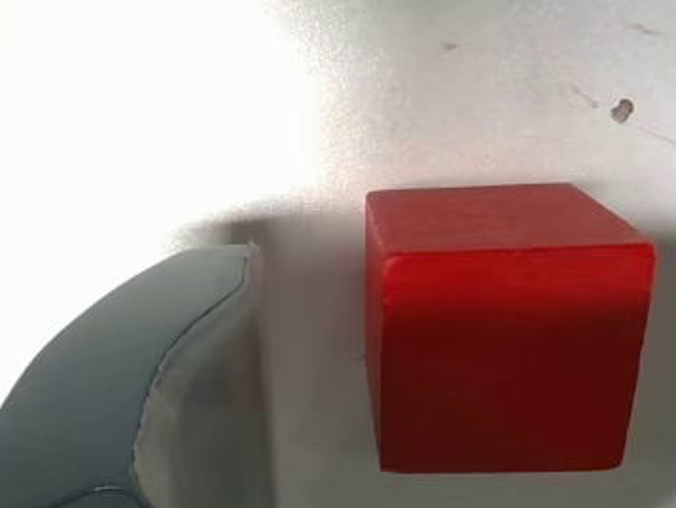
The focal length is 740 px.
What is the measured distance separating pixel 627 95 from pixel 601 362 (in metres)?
0.05

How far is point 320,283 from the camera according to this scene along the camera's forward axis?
155 mm

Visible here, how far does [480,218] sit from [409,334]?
0.085ft

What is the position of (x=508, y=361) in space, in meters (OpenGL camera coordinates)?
(0.027, -0.017, -0.120)

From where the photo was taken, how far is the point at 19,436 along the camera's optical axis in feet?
0.26

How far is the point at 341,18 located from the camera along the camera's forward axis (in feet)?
0.46

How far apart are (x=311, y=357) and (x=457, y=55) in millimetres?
67

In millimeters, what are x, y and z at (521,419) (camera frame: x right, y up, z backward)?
(30, -27, -123)

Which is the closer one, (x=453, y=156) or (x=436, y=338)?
(x=436, y=338)

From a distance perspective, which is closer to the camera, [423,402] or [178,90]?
[423,402]

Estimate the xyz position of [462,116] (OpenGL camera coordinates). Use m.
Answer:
(0.023, 0.026, -0.146)

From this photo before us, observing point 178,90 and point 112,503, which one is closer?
point 112,503

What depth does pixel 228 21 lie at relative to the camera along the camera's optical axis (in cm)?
13.9

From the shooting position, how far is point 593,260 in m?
0.12

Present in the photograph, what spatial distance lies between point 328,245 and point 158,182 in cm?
3.7

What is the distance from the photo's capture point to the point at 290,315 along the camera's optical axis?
157mm

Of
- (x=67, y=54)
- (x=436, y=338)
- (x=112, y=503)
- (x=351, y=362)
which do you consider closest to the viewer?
(x=112, y=503)

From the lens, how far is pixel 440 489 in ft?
0.56

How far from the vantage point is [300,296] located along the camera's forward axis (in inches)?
6.14

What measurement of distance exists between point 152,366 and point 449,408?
0.05 metres

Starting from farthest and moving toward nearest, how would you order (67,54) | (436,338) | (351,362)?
1. (351,362)
2. (67,54)
3. (436,338)

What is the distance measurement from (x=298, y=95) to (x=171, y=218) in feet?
0.12

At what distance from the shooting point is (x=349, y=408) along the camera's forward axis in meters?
0.16
